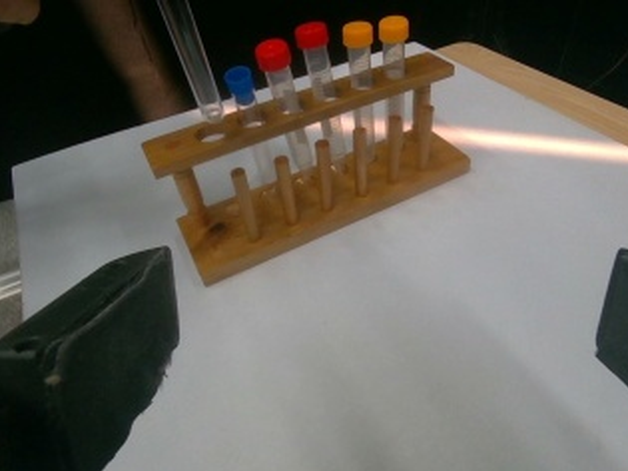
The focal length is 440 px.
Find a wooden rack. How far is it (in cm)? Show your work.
Position in the image: (276, 214)
Edge pixels: (188, 208), (429, 105)
Span in pixels = √((429 − 188)² + (208 − 105)²) = 262 px
True span ≈ 19.6 cm
Distance = focal length × true span ÷ span in pixels = 440 × 19.6 ÷ 262 = 32.9 cm
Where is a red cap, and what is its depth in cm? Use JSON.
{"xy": [270, 50], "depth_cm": 26.7}
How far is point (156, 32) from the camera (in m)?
1.075
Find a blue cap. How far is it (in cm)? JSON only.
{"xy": [238, 74], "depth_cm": 27.1}
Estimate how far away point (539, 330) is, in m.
0.265
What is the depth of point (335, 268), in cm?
31.1
